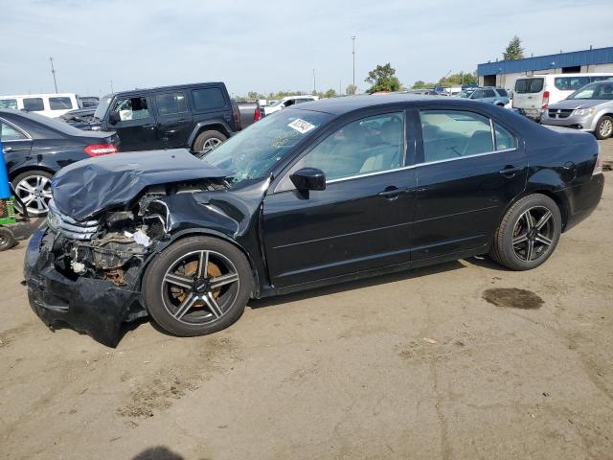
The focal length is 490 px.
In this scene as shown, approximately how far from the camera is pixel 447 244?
13.8 ft

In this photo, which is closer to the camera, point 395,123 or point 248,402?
point 248,402

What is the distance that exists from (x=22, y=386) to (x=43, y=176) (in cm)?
463

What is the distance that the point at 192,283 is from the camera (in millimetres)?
3492

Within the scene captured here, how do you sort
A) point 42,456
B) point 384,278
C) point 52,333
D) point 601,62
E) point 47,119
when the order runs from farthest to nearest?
point 601,62
point 47,119
point 384,278
point 52,333
point 42,456

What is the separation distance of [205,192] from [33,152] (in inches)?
176

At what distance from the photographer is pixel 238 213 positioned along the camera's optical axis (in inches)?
140

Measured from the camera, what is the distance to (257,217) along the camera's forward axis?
3.57 metres

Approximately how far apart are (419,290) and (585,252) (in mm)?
2094

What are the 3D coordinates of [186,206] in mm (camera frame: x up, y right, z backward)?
(166, -848, -3477)

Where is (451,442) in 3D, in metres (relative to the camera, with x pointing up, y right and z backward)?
(-1.08, 0.74, -2.50)

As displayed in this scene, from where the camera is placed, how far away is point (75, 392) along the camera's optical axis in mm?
3008

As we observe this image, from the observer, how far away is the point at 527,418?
2658mm

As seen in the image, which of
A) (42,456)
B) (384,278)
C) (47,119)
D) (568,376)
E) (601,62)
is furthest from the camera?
(601,62)

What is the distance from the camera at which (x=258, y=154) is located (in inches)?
160

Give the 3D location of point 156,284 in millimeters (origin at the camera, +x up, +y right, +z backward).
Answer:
(-371, -1029, -3381)

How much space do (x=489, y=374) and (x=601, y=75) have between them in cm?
2162

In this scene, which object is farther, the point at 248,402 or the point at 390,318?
the point at 390,318

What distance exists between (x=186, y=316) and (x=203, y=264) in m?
0.40

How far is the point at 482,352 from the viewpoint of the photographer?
10.9 feet

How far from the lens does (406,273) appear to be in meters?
4.66

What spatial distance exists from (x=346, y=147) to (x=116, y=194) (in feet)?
5.78

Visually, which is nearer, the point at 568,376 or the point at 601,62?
the point at 568,376
